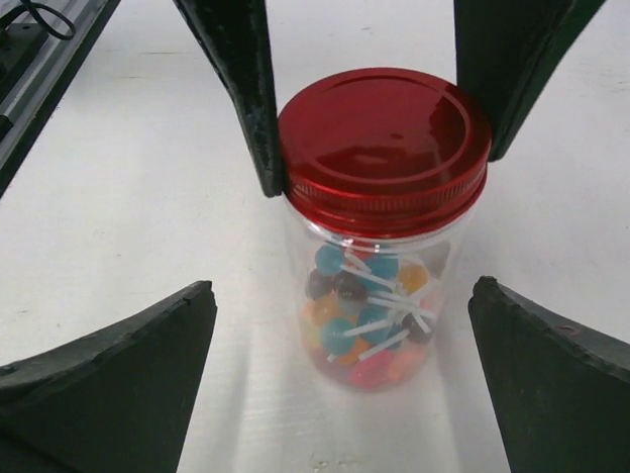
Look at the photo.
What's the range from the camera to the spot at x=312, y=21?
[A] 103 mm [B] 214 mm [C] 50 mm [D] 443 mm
[D] 443 mm

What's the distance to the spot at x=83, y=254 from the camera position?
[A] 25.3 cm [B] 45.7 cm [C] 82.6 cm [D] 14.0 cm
[A] 25.3 cm

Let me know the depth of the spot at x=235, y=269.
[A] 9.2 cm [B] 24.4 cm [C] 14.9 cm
[B] 24.4 cm

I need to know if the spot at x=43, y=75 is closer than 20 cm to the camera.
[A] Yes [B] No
[B] No

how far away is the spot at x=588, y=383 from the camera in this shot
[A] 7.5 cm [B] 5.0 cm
[A] 7.5 cm

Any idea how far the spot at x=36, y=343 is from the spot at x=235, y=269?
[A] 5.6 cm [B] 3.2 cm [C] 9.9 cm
[C] 9.9 cm

